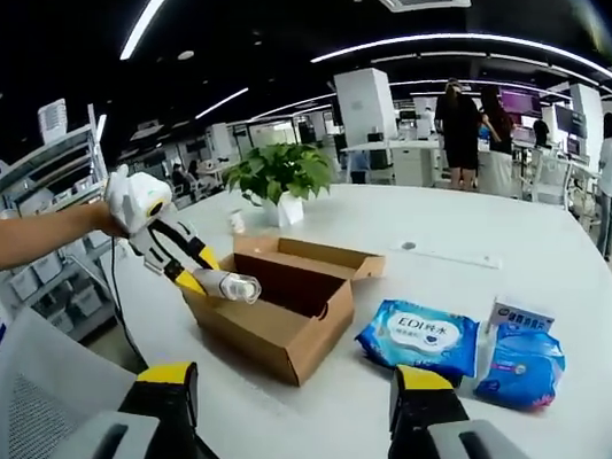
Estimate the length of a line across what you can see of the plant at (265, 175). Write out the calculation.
True span ≈ 36.0 cm
Endpoints: (225, 181), (329, 166)
Span in pixels = √((329 − 225)² + (181 − 166)²) = 105 px
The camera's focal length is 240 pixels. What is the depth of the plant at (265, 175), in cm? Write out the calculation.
Distance = focal length × true span / span in pixels = 240 × 36.0 / 105 = 82.3 cm
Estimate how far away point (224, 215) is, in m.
1.232
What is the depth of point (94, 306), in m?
1.805
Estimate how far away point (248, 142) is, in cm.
563.5
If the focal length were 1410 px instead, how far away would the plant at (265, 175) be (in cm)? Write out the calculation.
Distance = focal length × true span / span in pixels = 1410 × 36.0 / 105 = 483.4 cm
